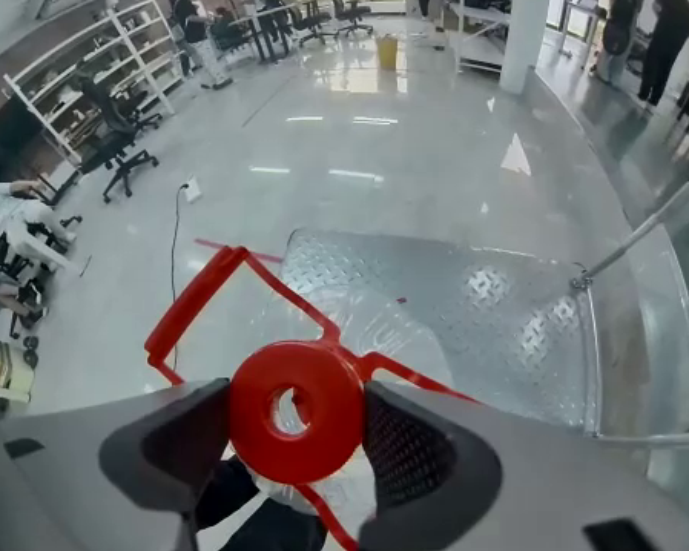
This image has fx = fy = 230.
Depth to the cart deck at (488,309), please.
61.9cm

